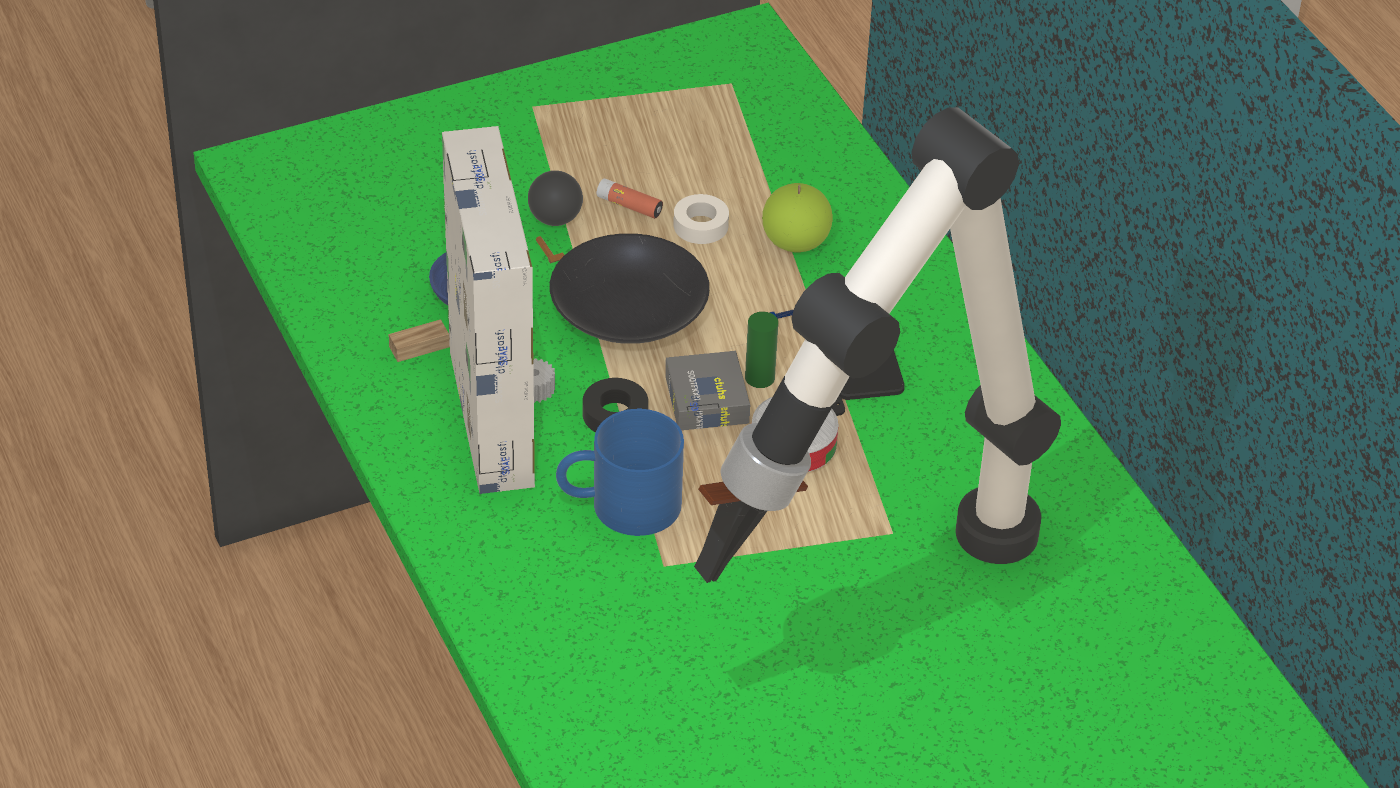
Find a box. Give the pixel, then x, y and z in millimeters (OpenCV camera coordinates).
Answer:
(489, 308), at (-193, -78, 2890)

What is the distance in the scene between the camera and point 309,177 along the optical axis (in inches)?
133.32

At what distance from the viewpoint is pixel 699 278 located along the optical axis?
128.01 inches

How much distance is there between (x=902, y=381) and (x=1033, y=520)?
0.800 feet

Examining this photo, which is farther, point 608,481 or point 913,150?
point 608,481

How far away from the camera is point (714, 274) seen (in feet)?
10.807

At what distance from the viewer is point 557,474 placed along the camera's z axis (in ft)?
9.867

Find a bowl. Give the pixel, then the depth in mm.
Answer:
(629, 288), 3269 mm

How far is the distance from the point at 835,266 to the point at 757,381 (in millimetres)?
204

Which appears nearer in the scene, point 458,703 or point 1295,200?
point 1295,200

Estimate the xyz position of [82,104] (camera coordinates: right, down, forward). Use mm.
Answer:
(-882, -413, 4506)

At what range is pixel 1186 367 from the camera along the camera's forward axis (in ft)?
10.636

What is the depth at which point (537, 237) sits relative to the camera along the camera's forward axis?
331.8 centimetres

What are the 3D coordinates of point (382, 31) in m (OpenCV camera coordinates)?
(-0.349, -0.399, 3.470)

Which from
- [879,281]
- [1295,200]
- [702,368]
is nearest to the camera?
[879,281]

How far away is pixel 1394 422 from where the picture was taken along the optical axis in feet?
9.497

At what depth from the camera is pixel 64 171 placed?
440.1 centimetres

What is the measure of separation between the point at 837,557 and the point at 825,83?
720 mm

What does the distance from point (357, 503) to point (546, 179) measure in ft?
2.591
